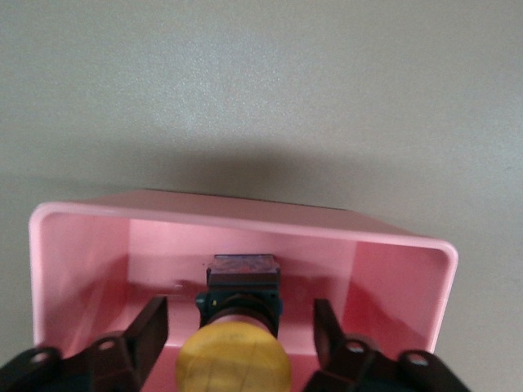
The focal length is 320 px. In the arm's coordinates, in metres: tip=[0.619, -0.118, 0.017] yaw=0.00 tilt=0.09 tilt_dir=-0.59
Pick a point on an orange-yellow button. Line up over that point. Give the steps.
Orange-yellow button: at (234, 360)
Where the gripper would land: (241, 293)
Offset right in the picture ≈ -0.004 m
Offset up in the picture ≈ 0.017 m (measured in the arm's xy plane; from this camera angle, the point appears below the landing spot)
Picture right, in the arm's axes = (cos(yaw), sin(yaw)) = (cos(0.00), sin(0.00)) = (1.000, 0.000)
Picture up, in the arm's axes = (-sin(yaw), cos(yaw)) = (0.000, 1.000)
Move = offset right * picture right + offset up * picture up = -0.004 * (1.000, 0.000) + 0.017 * (0.000, 1.000) = (-0.004, 0.017) m
Goal = tip + move = (0.619, -0.118) + (-0.004, 0.017) = (0.615, -0.101) m
Length of the move = sqrt((-0.004)^2 + 0.017^2) = 0.017 m
Lined up to begin with (within 0.02 m)? 0.017 < 0.02, so yes
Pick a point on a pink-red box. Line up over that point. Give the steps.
Pink-red box: at (91, 244)
Where the gripper would land: (241, 293)
Offset right in the picture ≈ -0.062 m
Offset up in the picture ≈ 0.046 m
Picture right, in the arm's axes = (cos(yaw), sin(yaw)) = (cos(0.00), sin(0.00)) = (1.000, 0.000)
Picture up, in the arm's axes = (-sin(yaw), cos(yaw)) = (0.000, 1.000)
Move = offset right * picture right + offset up * picture up = -0.062 * (1.000, 0.000) + 0.046 * (0.000, 1.000) = (-0.062, 0.046) m
Goal = tip + move = (0.619, -0.118) + (-0.062, 0.046) = (0.557, -0.072) m
Length of the move = sqrt((-0.062)^2 + 0.046^2) = 0.077 m
Lined up to begin with (within 0.02 m)? 0.077 >= 0.02, so no
